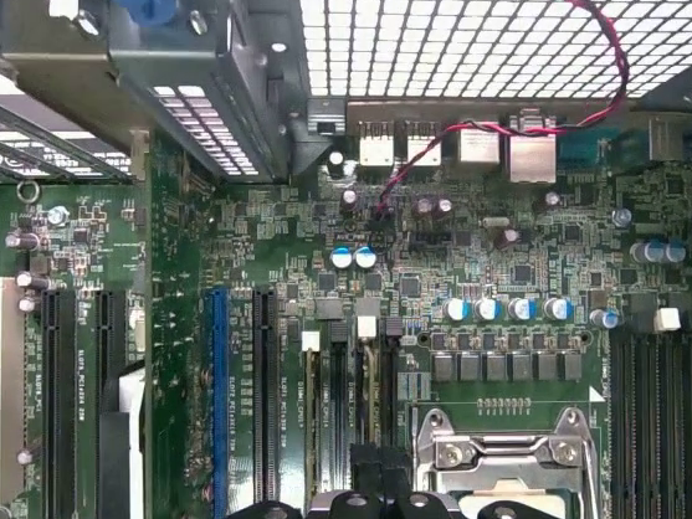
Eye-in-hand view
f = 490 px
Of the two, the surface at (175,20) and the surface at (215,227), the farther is the surface at (215,227).
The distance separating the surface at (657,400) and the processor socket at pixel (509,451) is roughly 6.5cm.
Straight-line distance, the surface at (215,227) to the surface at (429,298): 9.1cm.
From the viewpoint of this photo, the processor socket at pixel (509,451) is 19.1cm away.
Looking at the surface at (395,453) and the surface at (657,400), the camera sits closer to the surface at (395,453).
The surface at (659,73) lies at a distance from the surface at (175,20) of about 13.8cm.
